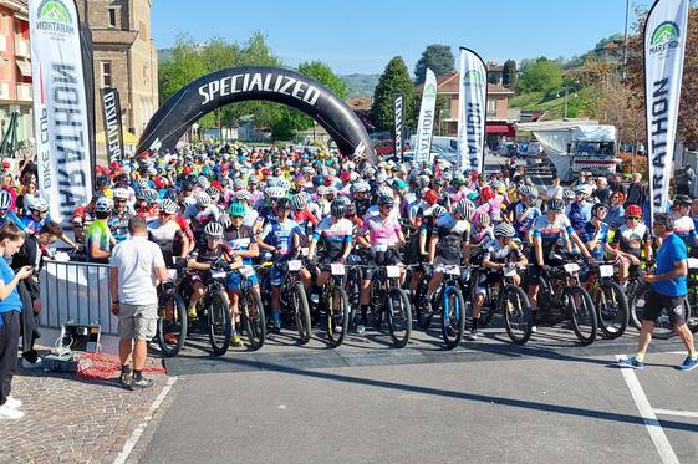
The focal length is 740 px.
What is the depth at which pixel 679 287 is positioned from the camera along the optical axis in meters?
7.86

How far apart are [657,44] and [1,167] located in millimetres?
18197

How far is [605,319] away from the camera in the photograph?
375 inches

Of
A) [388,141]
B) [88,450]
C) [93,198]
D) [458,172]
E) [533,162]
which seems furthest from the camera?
[388,141]

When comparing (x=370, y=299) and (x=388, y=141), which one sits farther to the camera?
(x=388, y=141)

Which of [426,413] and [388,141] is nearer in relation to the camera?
[426,413]

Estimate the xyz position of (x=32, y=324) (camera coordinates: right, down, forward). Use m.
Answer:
(-3.27, 0.95, 7.67)

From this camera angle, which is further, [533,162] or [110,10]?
[110,10]

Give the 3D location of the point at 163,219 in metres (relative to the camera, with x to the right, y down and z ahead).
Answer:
(-2.26, -0.15, 9.06)

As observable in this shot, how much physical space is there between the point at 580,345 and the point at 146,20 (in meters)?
69.3

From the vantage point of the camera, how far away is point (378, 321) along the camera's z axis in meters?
9.62

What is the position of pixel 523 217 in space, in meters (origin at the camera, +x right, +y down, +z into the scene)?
(2.59, -0.22, 11.05)

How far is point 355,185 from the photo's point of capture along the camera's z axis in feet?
46.7

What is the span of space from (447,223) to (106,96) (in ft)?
53.6

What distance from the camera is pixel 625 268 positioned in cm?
969

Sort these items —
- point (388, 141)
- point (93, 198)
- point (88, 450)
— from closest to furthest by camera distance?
point (88, 450) → point (93, 198) → point (388, 141)

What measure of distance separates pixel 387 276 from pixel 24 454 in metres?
4.64

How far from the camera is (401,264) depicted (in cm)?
933

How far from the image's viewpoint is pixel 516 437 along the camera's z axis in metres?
6.02

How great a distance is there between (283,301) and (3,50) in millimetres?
41173

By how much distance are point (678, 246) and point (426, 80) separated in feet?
56.2

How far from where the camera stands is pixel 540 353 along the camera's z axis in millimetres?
8510

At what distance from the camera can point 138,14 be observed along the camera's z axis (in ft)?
220
